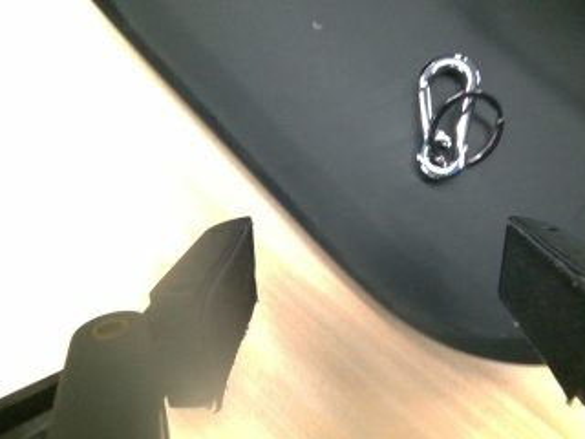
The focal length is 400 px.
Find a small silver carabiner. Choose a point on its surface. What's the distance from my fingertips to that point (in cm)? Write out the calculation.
Where the fingertips would meet: pixel (374, 242), depth ≈ 11.2 cm
Small silver carabiner: pixel (436, 167), depth ≈ 15.6 cm
Ahead = object depth - fingertip depth = 15.6 - 11.2 = 4.4 cm
Right of the fingertips ≈ 2.8 cm
Down from the fingertips ≈ -2.7 cm
Total distance = √(ahead² + right² + down²) = √(4.4² + 2.8² + (-2.7)²) = 5.9 cm
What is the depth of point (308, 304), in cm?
16.1
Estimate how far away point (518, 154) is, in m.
0.158
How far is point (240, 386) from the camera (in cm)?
16.0
